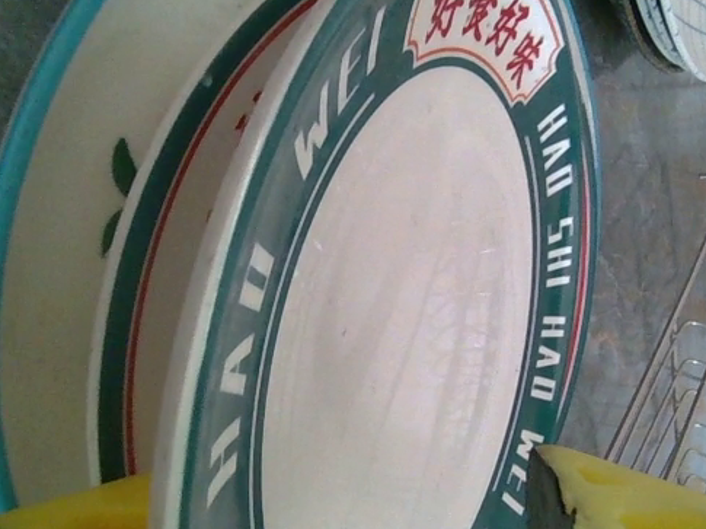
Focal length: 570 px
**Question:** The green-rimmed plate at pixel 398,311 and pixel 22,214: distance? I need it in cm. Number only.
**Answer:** 8.4

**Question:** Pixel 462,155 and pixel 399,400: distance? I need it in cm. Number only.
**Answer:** 6.5

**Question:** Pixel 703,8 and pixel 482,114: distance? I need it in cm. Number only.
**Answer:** 19.6

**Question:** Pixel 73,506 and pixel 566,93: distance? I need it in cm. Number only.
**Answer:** 15.5

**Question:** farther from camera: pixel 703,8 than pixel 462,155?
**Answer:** yep

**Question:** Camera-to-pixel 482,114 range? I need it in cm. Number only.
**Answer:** 14.5

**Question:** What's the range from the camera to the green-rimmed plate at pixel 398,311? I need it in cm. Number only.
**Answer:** 14.2

